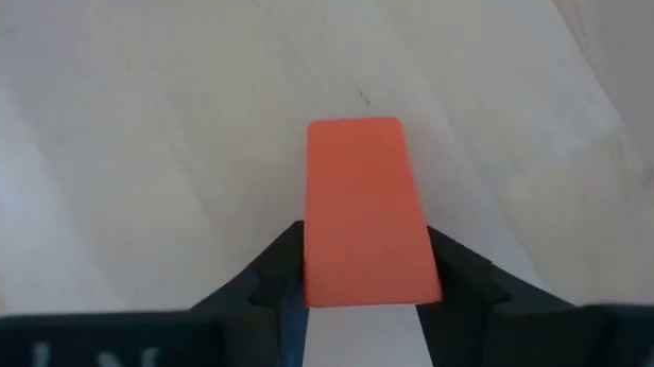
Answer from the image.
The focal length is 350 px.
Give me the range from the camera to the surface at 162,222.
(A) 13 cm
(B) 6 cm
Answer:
A
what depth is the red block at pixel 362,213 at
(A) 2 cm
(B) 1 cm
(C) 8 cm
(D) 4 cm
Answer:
C
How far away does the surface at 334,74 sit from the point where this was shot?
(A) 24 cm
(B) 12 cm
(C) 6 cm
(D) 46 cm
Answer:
B
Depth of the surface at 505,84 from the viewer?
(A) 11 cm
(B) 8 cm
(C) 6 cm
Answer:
A
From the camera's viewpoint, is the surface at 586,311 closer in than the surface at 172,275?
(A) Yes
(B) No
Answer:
A
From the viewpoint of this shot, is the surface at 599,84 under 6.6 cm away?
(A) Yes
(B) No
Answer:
B
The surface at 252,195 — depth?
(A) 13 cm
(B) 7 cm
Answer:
A
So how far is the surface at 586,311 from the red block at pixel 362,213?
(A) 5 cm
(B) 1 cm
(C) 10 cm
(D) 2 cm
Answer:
A
